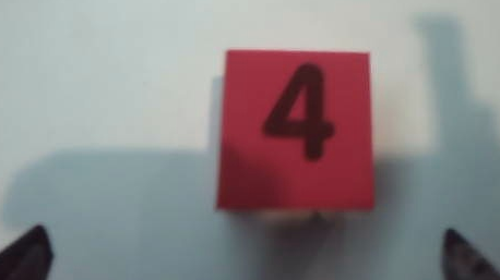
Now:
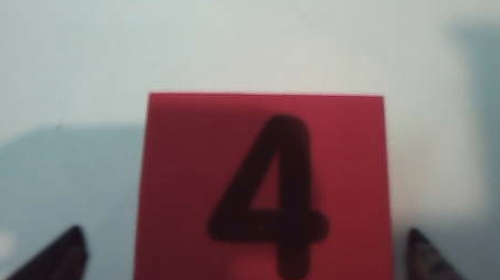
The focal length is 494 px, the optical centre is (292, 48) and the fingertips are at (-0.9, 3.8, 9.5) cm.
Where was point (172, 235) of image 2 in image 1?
[242, 132]
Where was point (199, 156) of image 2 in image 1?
[257, 87]
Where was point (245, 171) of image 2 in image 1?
[285, 96]
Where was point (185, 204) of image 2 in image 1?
[249, 115]
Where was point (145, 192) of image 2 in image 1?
[225, 108]
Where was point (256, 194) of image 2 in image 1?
[291, 110]
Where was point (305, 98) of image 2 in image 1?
[321, 53]
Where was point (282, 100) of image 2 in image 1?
[307, 54]
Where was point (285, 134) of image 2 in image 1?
[309, 74]
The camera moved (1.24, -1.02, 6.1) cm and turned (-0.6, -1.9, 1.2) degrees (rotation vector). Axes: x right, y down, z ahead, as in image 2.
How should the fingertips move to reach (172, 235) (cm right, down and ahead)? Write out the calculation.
In image 1: (242, 132)
Lens distortion: small
Without the rotation = (242, 132) rotated by (0.6, 1.9, -1.2) degrees = (260, 127)
Parallax in y = 127 − 235 = -108 px
Pixels from centre = 127 − 48 = 79 px
Depth = (focal length × move down − pixels from centre × move ahead) / parallax = (494 × (-1.02) − 79 × 6.1) / (-108) = (-503.88 − 481.9) / (-108) = -985.78 / (-108) = 9.1 cm
Right of the camera = (x − centre x) × depth / focal length = (172 − 292) × 9.1 / 494 = -2.2 cm
Down from the camera = (y − centre y) × depth / focal length = (235 − 48) × 9.1 / 494 = 3.4 cm
Offset = (right, down, depth) − fingertips = (-2.2, 3.4, 9.1) − (-0.9, 3.8, 9.5) = (-1.3, -0.4, -0.4) cm
Is that point where the fingertips would close? yes
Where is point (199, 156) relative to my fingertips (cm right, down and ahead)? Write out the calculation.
In image 1: (257, 87)
Lens distortion: small
Without the rotation = (257, 87) rotated by (0.6, 1.9, -1.2) degrees = (274, 82)
Parallax in x = 274 − 199 = 75 px
Pixels from centre = 274 − 292 = -18 px
Depth = (focal length × move right − pixels from centre × move ahead) / parallax = (494 × 1.24 − (-18) × 6.1) / 75 = (612.56 − (-109.8)) / 75 = 722.36 / 75 = 9.6 cm
Right of the camera = (x − centre x) × depth / focal length = (199 − 292) × 9.6 / 494 = -1.8 cm
Down from the camera = (y − centre y) × depth / focal length = (156 − 48) × 9.6 / 494 = 2.1 cm
Offset = (right, down, depth) − fingertips = (-1.8, 2.1, 9.6) − (-0.9, 3.8, 9.5) = (-0.9, -1.7, 0.1) cm
Is that point where the fingertips would close? maybe
